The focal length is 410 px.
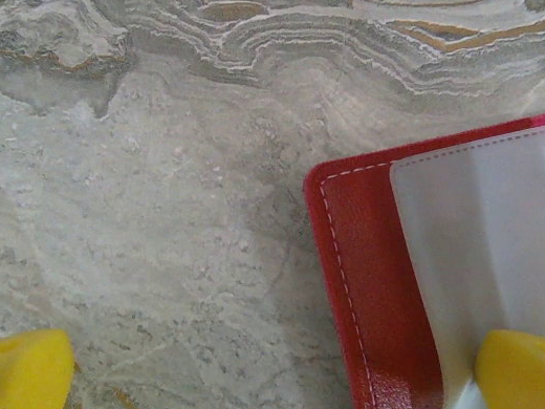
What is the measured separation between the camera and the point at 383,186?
9.2 cm

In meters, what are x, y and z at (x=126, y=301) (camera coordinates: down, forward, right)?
(0.024, 0.101, -0.036)

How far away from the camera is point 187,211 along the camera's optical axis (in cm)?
10.1

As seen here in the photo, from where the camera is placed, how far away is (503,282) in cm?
9.1

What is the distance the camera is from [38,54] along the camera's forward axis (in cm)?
10.4

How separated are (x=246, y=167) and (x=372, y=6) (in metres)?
0.051

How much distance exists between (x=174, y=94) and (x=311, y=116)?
0.114 ft

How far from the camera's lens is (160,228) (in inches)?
3.99

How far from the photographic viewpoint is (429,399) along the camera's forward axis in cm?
9.4

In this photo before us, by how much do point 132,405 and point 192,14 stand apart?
98mm

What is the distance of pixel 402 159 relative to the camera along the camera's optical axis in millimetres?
89

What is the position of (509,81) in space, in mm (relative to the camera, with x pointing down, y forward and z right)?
(-30, 99, 58)

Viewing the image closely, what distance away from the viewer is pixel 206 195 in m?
0.101

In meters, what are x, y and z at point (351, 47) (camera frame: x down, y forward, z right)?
(-0.039, 0.101, 0.020)

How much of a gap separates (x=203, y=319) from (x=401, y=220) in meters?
0.052

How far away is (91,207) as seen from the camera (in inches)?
4.02

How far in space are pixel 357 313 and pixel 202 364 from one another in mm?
39

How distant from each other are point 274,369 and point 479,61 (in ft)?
0.295
